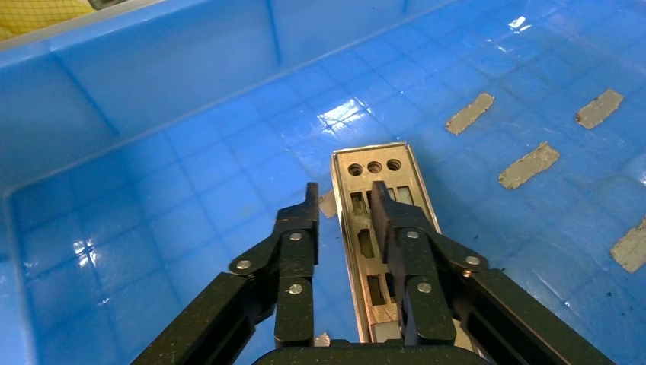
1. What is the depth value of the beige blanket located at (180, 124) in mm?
I can't answer that: there isn't a beige blanket in the photo.
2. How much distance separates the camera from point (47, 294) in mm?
Somewhere near 164 mm.
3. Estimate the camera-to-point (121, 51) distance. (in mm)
That's 177 mm.
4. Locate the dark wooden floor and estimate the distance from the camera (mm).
I don't see the dark wooden floor anywhere in the frame.
